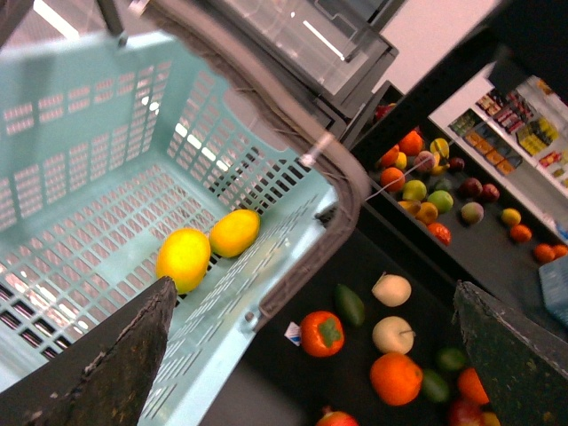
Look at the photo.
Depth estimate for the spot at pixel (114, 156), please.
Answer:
I'd say 17.5 in.
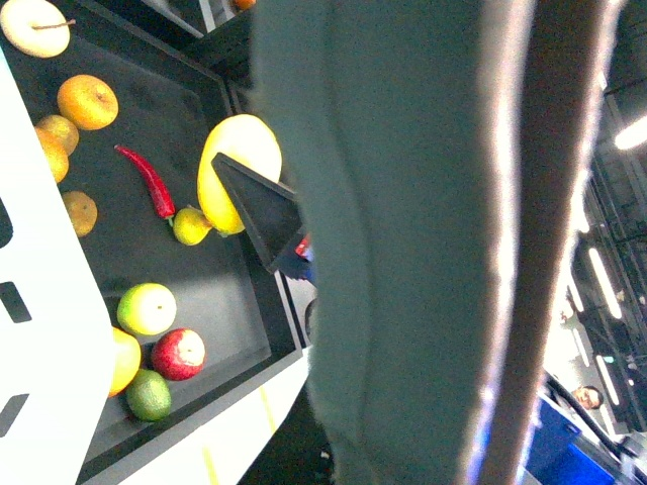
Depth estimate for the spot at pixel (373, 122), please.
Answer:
I'd say 3.3 in.
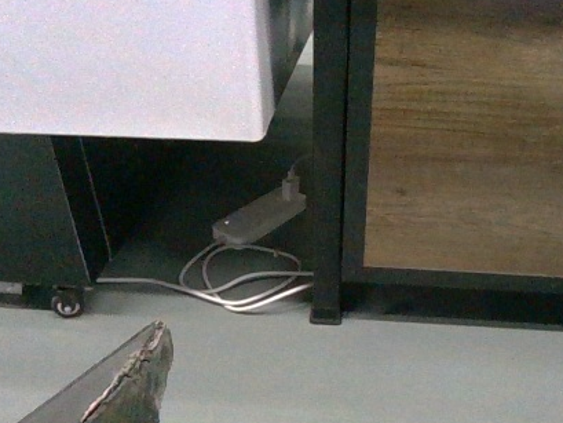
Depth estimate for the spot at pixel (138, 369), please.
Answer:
I'd say 3.4 in.
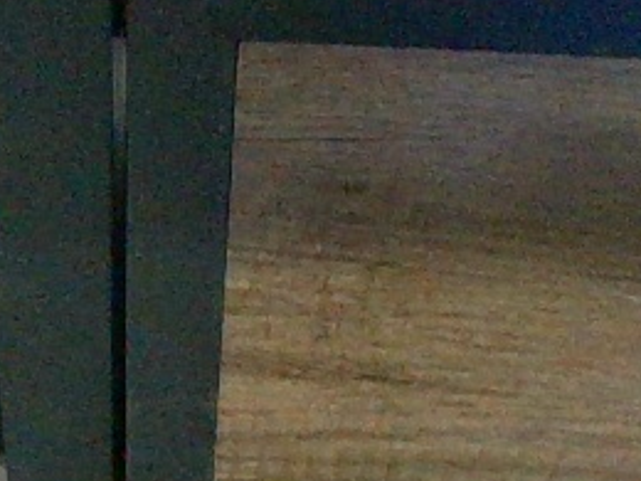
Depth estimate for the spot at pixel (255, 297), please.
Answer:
I'd say 10.9 in.
